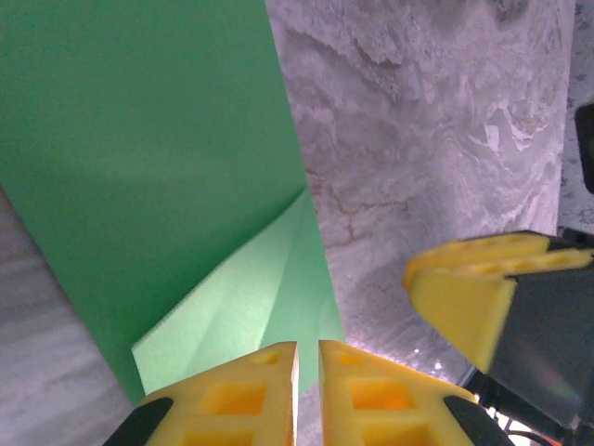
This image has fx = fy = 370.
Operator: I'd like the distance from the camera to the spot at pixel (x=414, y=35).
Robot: about 199mm
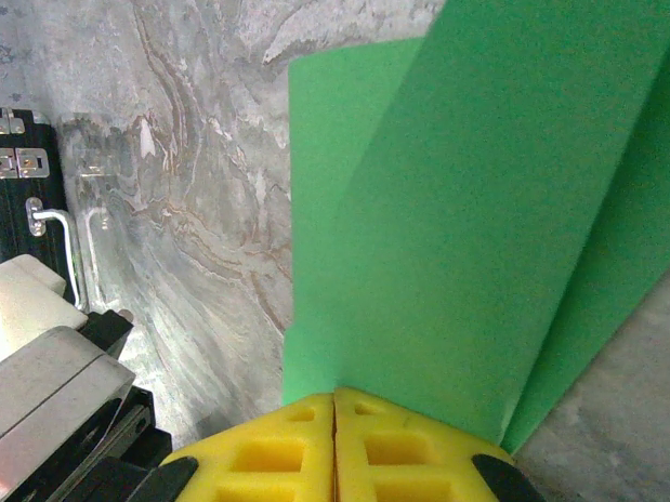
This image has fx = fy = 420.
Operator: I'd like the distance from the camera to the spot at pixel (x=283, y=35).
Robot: about 100mm
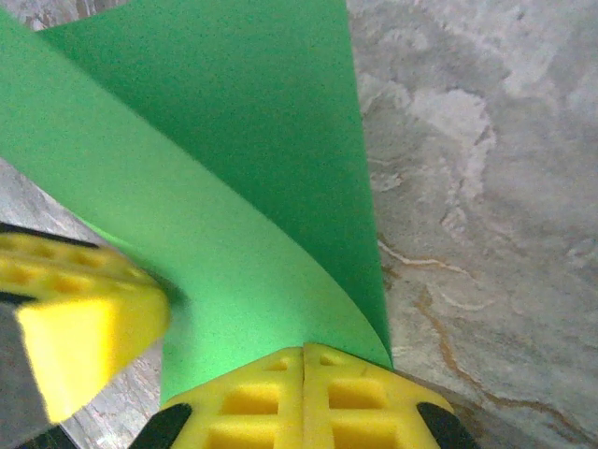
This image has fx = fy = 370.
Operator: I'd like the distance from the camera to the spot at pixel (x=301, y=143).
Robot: about 76mm
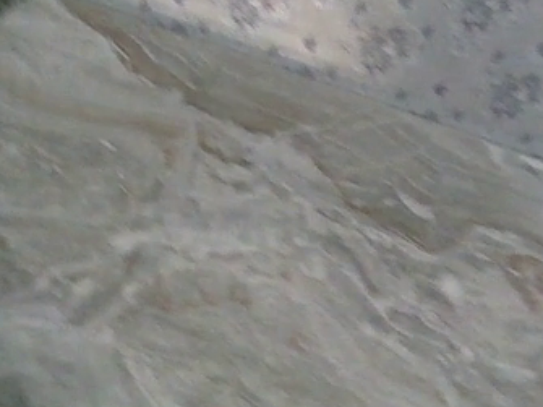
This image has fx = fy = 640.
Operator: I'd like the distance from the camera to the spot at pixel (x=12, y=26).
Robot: about 484mm
